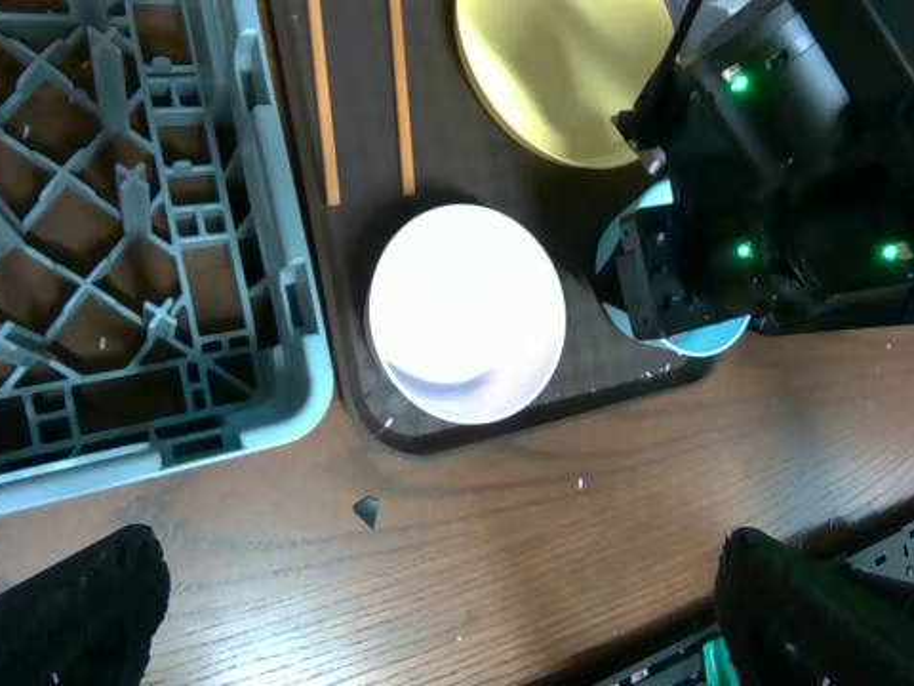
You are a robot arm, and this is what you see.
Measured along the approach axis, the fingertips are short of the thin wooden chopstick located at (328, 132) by 30.2 cm.
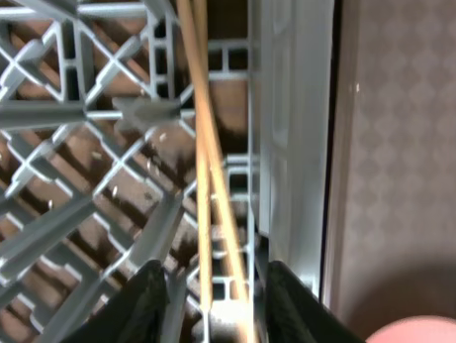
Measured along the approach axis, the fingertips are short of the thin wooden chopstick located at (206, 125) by 8.9 cm.
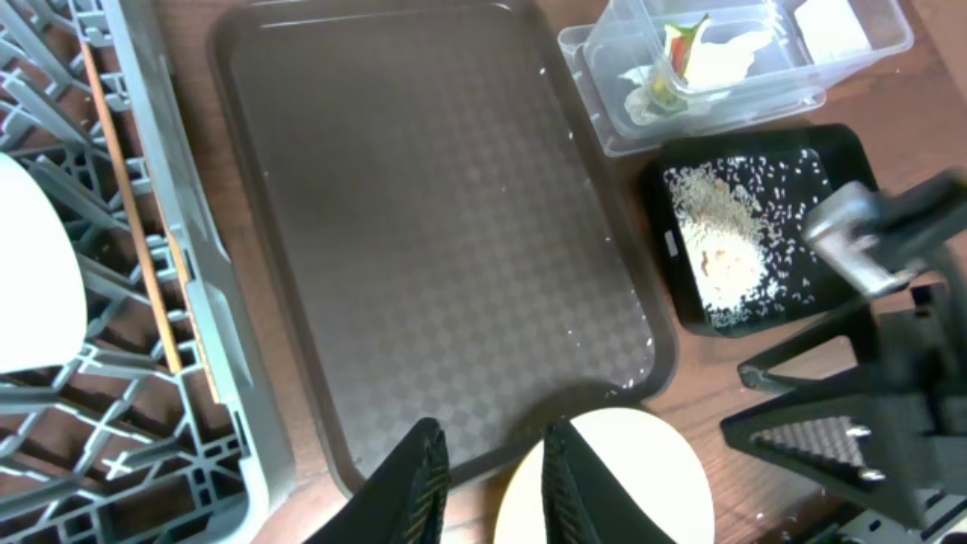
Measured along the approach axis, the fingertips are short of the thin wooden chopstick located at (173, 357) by 18.0 cm.
